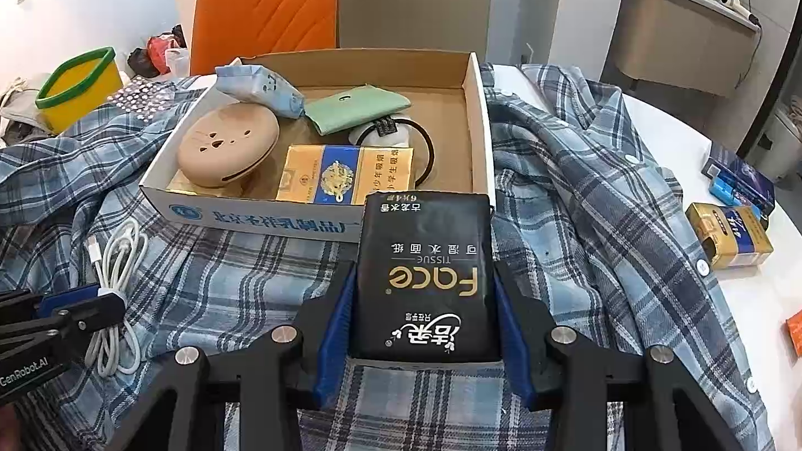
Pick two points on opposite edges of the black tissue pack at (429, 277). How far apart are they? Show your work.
Actual size ≈ 4.4 cm
Edges: (357, 277), (492, 277)
Size in pixels = 492 − 357 = 135 px
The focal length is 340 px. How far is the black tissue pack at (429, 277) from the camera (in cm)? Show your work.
Distance = focal length × actual size ÷ size in pixels = 340 × 4.4 ÷ 135 = 11.1 cm
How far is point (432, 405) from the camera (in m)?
0.136
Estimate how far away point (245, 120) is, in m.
0.224
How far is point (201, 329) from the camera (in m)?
0.146
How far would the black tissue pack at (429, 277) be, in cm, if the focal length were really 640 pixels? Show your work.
Distance = focal length × actual size ÷ size in pixels = 640 × 4.4 ÷ 135 = 20.9 cm
